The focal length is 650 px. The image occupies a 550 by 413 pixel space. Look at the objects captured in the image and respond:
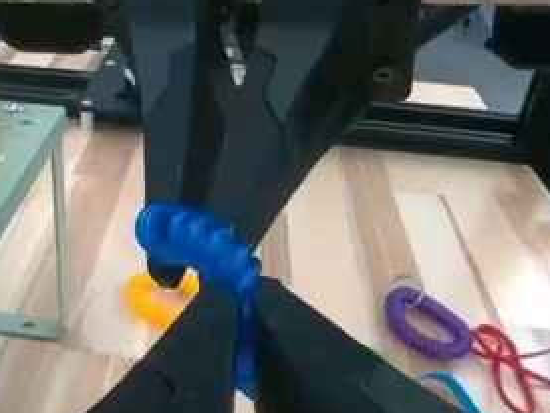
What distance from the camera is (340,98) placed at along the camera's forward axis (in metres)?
0.156

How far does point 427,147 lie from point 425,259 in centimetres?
18.6

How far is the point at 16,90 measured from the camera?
2.053 ft

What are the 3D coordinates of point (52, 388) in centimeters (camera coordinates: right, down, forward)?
(-12.0, 9.8, 33.6)

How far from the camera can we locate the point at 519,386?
1.291ft

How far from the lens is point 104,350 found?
1.195 ft

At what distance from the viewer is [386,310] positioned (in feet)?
1.413

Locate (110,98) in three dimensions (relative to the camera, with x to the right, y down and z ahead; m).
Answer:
(-0.162, -0.106, 0.614)

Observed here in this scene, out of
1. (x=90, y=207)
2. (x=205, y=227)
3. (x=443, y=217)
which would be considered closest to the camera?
(x=205, y=227)

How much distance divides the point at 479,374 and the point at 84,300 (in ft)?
0.796

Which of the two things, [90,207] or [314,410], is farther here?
[90,207]

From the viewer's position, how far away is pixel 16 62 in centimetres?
70.0

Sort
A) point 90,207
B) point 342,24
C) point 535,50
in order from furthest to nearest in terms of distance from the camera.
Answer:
point 90,207
point 535,50
point 342,24

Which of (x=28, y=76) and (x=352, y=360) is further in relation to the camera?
(x=28, y=76)

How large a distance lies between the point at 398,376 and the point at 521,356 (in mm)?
373

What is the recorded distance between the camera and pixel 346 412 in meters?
0.065

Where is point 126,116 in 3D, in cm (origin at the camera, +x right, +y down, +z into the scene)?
(-14.3, -8.6, 60.0)

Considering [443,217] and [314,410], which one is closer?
[314,410]

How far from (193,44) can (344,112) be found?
0.042 meters

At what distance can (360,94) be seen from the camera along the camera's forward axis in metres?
0.166

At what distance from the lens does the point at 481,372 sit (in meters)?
0.398

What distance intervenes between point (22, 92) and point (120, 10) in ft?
1.723

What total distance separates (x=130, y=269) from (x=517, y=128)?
0.422 metres
